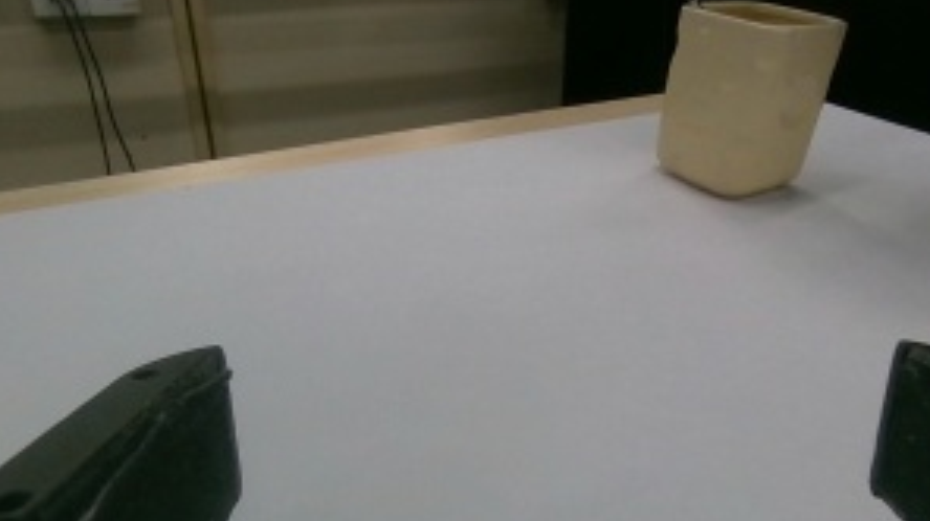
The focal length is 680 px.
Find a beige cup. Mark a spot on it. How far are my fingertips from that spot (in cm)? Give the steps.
Where the fingertips would meet: pixel (546, 372), depth ≈ 11.4 cm
Beige cup: pixel (758, 51), depth ≈ 39.8 cm
Forward = object depth - fingertip depth = 39.8 - 11.4 = 28.4 cm
Right of the fingertips ≈ 14.9 cm
Down from the fingertips ≈ -16.9 cm
Distance = √(forward² + right² + down²) = √(28.4² + 14.9² + (-16.9)²) = 36.3 cm
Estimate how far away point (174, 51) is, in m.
1.354
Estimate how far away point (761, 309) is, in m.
0.338
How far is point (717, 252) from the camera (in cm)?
38.9
